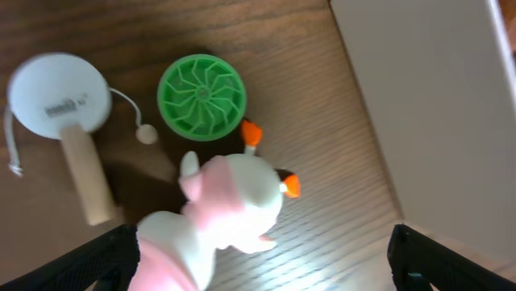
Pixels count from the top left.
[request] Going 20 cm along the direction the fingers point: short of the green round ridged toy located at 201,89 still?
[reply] No
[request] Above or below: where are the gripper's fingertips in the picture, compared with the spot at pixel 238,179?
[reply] Below
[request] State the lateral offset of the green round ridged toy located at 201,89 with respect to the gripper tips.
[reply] 3.3 cm to the left
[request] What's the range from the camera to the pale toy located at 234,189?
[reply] ~14.1 cm
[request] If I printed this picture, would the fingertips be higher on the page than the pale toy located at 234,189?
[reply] No
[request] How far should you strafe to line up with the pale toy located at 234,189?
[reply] 1.3 cm to the left
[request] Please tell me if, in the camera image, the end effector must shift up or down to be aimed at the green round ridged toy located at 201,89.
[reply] Up
